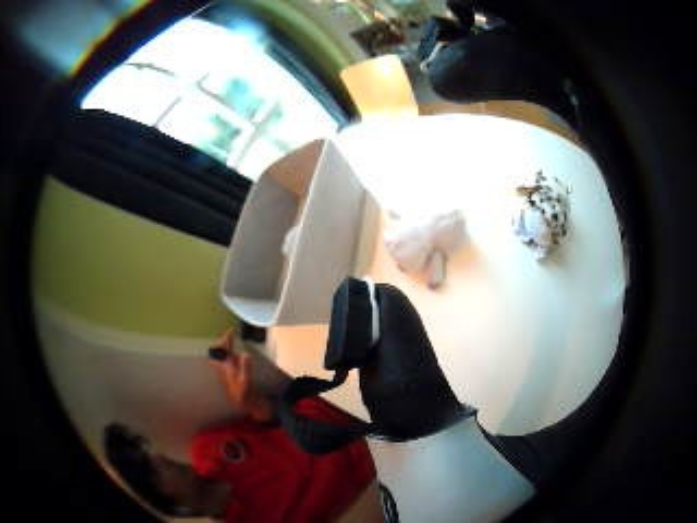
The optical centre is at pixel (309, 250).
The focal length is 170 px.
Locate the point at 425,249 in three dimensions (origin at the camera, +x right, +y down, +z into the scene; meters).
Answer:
(0.159, -0.001, 0.203)

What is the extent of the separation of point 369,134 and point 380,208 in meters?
0.285

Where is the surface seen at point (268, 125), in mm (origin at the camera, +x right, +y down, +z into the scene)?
(-311, -964, 1089)

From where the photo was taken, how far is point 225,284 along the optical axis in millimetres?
375

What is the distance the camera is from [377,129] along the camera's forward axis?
415mm

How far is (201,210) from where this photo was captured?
577 mm

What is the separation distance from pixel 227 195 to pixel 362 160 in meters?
0.559

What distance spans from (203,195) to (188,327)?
1.616 ft

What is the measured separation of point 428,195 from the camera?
0.273m

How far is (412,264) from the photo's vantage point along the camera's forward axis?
0.717ft

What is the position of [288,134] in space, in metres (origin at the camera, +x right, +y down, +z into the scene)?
(-0.173, -0.964, 1.216)

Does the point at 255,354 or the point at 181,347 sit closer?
the point at 181,347

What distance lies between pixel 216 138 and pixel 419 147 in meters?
1.179

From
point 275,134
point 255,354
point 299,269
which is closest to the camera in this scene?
point 299,269

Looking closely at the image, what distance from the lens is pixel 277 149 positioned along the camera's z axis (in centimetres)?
121.0

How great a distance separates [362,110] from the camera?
889 millimetres

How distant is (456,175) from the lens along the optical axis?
0.244 meters

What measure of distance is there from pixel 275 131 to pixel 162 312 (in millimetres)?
1363

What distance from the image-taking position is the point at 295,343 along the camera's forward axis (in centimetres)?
35.7

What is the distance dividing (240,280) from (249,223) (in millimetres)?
149

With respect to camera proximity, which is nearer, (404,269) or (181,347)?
(404,269)

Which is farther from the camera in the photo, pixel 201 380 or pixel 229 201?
pixel 229 201

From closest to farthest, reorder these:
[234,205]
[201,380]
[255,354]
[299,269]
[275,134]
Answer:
[299,269] → [201,380] → [255,354] → [234,205] → [275,134]
